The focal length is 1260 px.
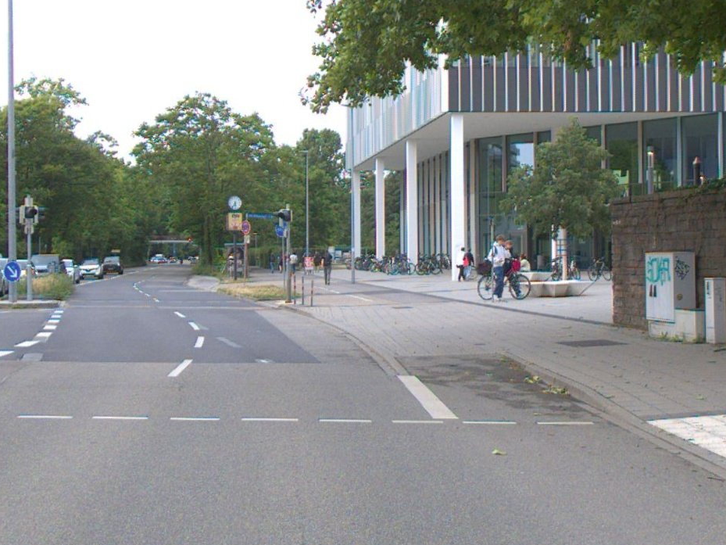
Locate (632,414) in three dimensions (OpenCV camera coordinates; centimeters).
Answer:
(266, 134, 1258)

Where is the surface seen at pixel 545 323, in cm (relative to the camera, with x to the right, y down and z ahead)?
(371, 99, 2596)

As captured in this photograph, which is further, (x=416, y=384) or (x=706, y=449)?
(x=416, y=384)

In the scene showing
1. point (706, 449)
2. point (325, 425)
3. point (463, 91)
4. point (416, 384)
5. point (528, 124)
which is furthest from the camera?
point (528, 124)

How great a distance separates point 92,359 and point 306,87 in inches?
203

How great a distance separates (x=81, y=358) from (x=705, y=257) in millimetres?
9983

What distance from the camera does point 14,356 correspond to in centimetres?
1937

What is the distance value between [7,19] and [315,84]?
73.6 feet

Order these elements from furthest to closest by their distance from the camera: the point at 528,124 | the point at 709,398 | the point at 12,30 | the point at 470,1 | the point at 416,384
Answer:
1. the point at 528,124
2. the point at 12,30
3. the point at 470,1
4. the point at 416,384
5. the point at 709,398

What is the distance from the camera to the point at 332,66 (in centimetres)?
1924

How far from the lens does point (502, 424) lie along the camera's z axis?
1197 centimetres

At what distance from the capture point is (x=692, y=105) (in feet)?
213

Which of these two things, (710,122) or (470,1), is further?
(710,122)

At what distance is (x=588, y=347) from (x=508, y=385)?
453 cm

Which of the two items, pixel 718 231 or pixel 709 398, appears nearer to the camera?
pixel 709 398

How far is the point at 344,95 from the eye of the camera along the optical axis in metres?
22.4

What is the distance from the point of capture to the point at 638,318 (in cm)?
2322

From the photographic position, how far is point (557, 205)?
156 ft

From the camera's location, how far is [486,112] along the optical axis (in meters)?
64.5

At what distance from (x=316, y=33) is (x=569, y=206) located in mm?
29559

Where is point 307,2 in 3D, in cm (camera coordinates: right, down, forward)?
(-86, -396, 1935)

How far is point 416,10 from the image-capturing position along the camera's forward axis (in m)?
18.2

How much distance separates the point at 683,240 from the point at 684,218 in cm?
37
